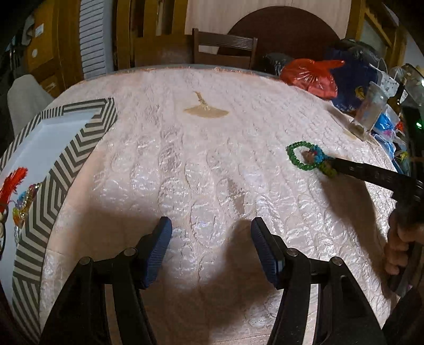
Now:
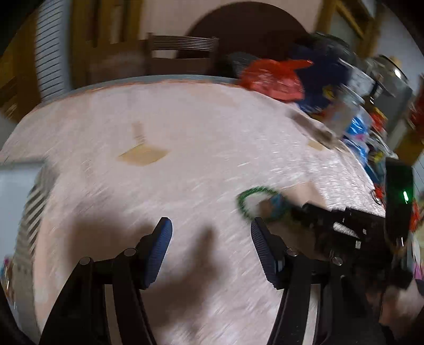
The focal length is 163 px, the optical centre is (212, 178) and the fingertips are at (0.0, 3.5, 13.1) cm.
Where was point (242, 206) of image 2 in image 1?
[292, 154]
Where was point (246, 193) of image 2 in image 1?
[293, 145]
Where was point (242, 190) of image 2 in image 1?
[290, 144]
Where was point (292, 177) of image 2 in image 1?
[331, 148]
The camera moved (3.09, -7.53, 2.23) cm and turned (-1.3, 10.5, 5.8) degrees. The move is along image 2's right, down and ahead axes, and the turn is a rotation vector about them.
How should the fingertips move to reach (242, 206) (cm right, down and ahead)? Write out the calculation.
Match in image 1: (292, 154)
Lens distortion: small
With the camera's turn undone = (292, 154) rotated by (1.3, -10.5, -5.8) degrees = (255, 146)
Disparity in y = 146 − 206 = -60 px
Pixels from centre = 146 − 178 = -32 px
Depth = (focal length × move down − pixels from centre × move ahead) ÷ disparity = (163 × (-7.53) − (-32) × 2.23) ÷ (-60) = (-1227.39 − (-71.36)) ÷ (-60) = -1156.03 ÷ (-60) = 19.3 cm
Right of the camera ≈ 3.7 cm
Down from the camera ≈ 3.4 cm
Offset = (right, down, depth) − fingertips = (3.7, 3.4, 19.3) − (0.0, 3.5, 13.1) = (3.7, -0.1, 6.2) cm
Would the fingertips close on that exact spot? no
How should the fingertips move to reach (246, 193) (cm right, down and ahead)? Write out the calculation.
Match in image 1: (293, 145)
Lens distortion: large, but it mostly cancels out here
With the camera's turn undone = (293, 145) rotated by (1.3, -10.5, -5.8) degrees = (255, 137)
Disparity in y = 137 − 193 = -56 px
Pixels from centre = 137 − 178 = -41 px
Depth = (focal length × move down − pixels from centre × move ahead) ÷ disparity = (163 × (-7.53) − (-41) × 2.23) ÷ (-56) = (-1227.39 − (-91.43)) ÷ (-56) = -1135.96 ÷ (-56) = 20.3 cm
Right of the camera = (x − centre x) × depth ÷ focal length = (246 − 212) × 20.3 ÷ 163 = 4.2 cm
Down from the camera = (y − centre y) × depth ÷ focal length = (193 − 178) × 20.3 ÷ 163 = 1.9 cm
Offset = (right, down, depth) − fingertips = (4.2, 1.9, 20.3) − (0.0, 3.5, 13.1) = (4.2, -1.6, 7.2) cm
Would the fingertips close on that exact spot? no
